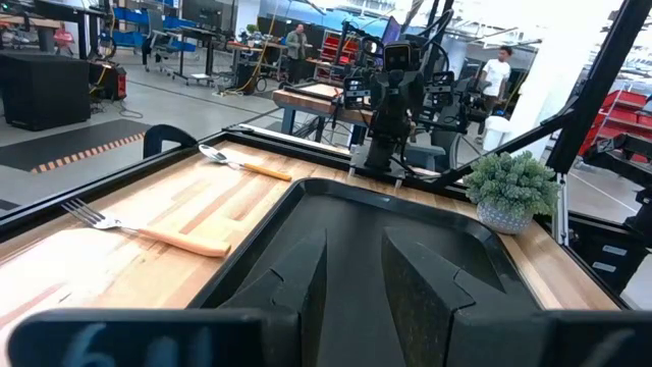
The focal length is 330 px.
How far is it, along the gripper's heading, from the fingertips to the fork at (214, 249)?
23.2 centimeters
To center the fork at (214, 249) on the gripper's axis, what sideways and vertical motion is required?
14.1 centimeters to the left, then 14.0 centimeters down
